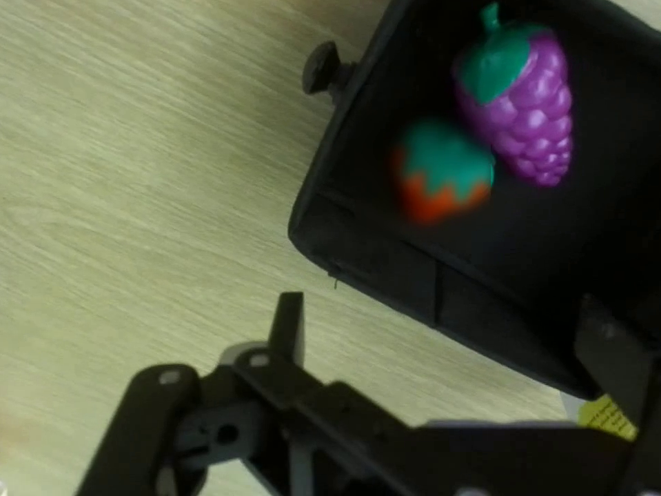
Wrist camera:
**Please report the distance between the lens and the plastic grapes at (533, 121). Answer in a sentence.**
Along the camera's viewing axis, the plastic grapes at (533, 121) are 18.9 centimetres out.

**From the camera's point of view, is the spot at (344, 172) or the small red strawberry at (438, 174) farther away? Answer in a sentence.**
Checking the small red strawberry at (438, 174) against the spot at (344, 172), the farther from the camera turns out to be the spot at (344, 172).

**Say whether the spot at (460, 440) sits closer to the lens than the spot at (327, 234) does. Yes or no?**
Yes

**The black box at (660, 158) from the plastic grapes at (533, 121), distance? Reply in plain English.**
Straight-line distance, the black box at (660, 158) to the plastic grapes at (533, 121): 8.7 centimetres.

